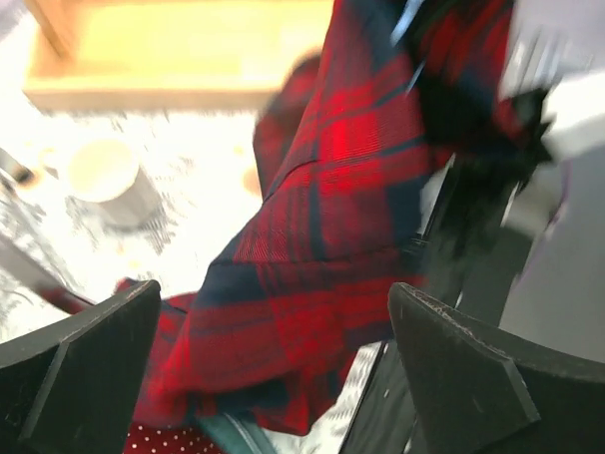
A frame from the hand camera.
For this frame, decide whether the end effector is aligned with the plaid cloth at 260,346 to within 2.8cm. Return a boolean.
false
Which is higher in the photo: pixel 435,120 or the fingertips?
pixel 435,120
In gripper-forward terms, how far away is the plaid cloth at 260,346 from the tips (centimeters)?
0.8cm
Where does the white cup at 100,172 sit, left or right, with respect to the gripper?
left
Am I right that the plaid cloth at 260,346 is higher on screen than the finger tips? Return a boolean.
false
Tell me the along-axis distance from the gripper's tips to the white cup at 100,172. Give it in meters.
0.245m
